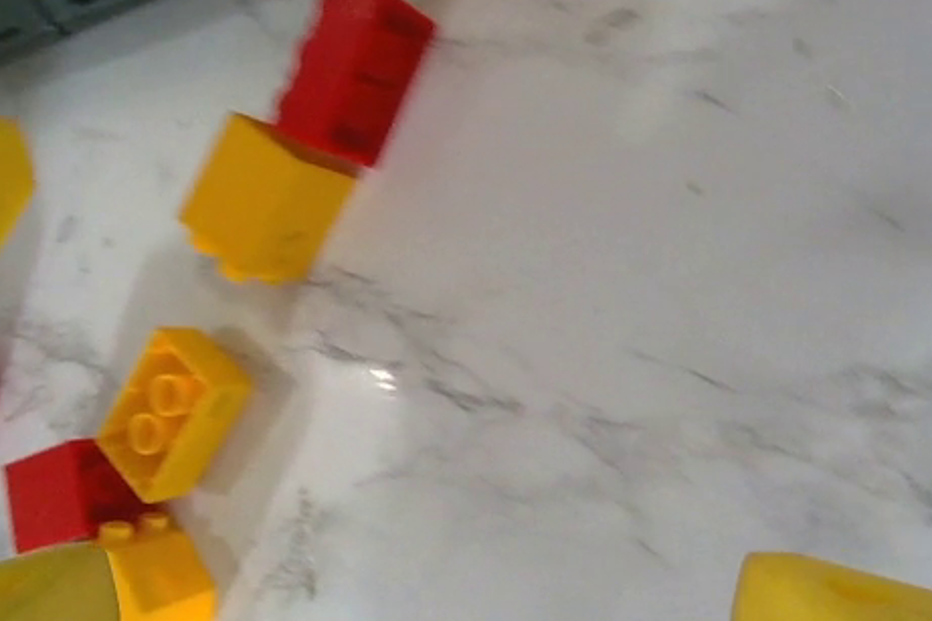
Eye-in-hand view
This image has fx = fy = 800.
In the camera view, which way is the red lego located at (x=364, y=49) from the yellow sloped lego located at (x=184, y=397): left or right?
right

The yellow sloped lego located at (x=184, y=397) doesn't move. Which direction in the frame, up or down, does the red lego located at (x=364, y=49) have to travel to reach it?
down

